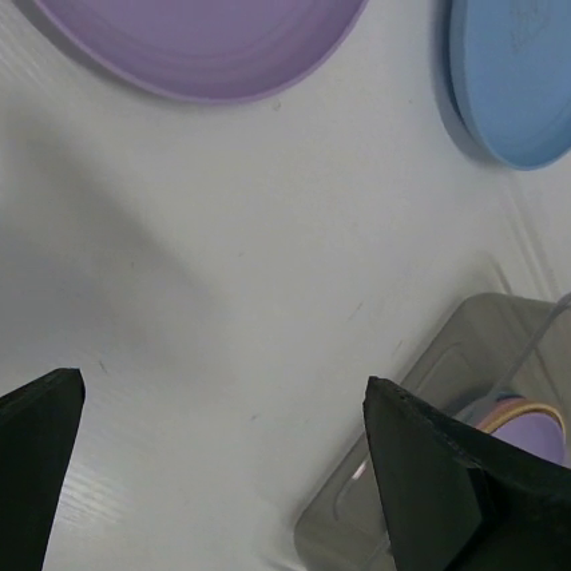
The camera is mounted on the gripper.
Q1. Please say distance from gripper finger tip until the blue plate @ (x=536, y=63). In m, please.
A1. 0.371 m

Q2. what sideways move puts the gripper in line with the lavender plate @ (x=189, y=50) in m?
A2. left by 0.019 m

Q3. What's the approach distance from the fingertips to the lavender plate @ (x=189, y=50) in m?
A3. 0.170 m

